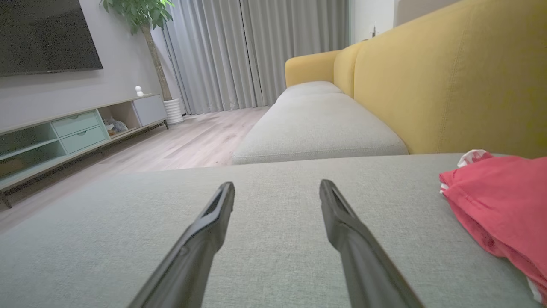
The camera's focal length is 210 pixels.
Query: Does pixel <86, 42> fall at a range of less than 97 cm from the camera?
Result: No.
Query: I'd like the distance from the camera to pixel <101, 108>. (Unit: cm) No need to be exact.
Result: 229
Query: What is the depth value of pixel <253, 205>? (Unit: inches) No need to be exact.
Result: 13
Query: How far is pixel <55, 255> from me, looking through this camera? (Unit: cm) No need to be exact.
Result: 29
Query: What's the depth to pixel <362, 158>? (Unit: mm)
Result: 444
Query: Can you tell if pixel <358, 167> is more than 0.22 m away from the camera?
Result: Yes.
